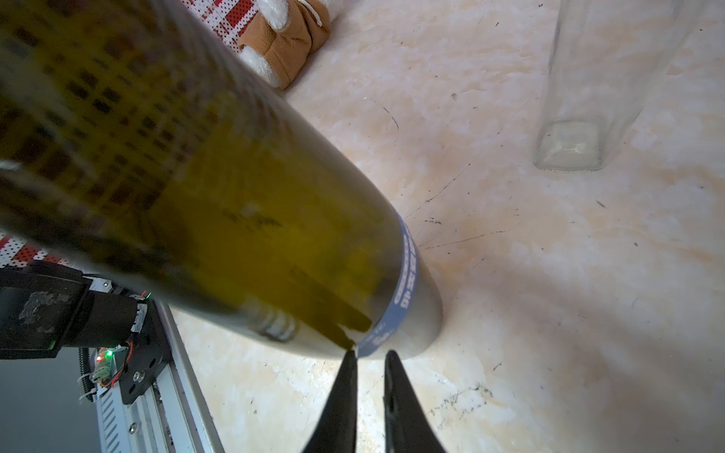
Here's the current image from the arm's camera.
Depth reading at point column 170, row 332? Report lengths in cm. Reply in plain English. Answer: I'd say 33.5 cm.
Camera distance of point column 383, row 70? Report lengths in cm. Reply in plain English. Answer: Looks like 37.6 cm.
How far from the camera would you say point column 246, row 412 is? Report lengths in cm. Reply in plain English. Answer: Its depth is about 25.4 cm.
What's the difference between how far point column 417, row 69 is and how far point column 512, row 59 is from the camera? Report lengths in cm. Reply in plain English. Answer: Depth difference is 5.6 cm.
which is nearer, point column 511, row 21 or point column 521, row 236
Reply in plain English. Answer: Point column 521, row 236 is nearer.
